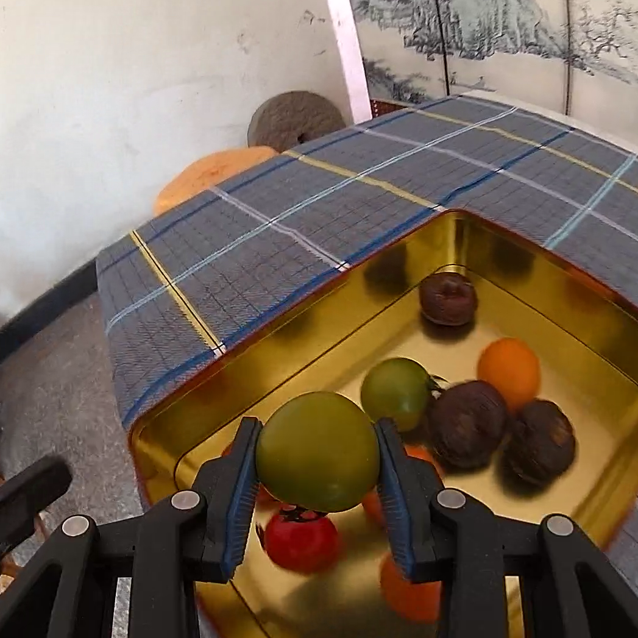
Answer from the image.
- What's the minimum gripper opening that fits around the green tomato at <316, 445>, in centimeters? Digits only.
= 3.4
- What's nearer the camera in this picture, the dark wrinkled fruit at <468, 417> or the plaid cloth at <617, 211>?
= dark wrinkled fruit
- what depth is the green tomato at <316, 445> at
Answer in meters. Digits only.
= 0.097
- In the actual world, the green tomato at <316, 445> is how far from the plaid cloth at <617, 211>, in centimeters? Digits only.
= 36.4
